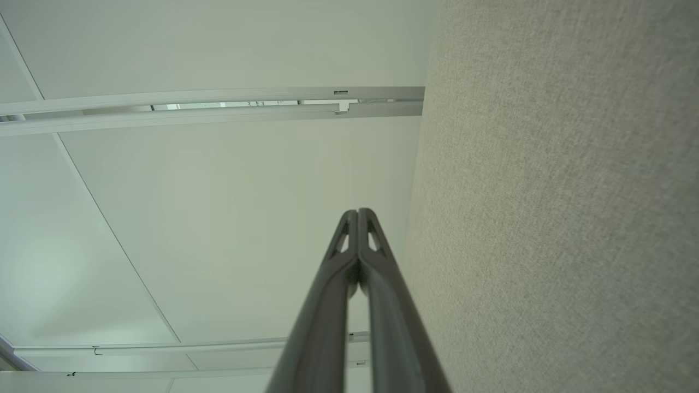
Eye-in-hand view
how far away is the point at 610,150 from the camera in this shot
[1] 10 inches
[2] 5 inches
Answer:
2
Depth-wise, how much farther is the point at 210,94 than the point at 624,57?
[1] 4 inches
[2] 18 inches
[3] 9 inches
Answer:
2
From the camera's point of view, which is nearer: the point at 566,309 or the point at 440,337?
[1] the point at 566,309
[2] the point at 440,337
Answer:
1
